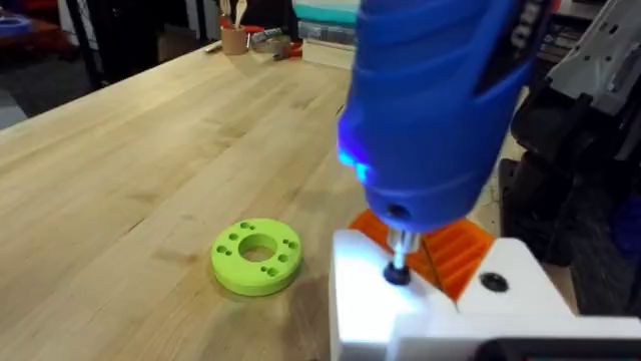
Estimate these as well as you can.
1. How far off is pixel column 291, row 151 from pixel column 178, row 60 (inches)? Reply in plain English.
Measured point to point, pixel column 178, row 60 and pixel column 291, row 151 are 18.3 in apart.
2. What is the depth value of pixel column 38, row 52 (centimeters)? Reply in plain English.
Pixel column 38, row 52 has a depth from the camera of 291.5 cm.
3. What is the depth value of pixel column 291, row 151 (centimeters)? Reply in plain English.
The camera sees pixel column 291, row 151 at a depth of 55.8 cm.
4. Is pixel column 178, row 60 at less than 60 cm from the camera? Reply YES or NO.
NO
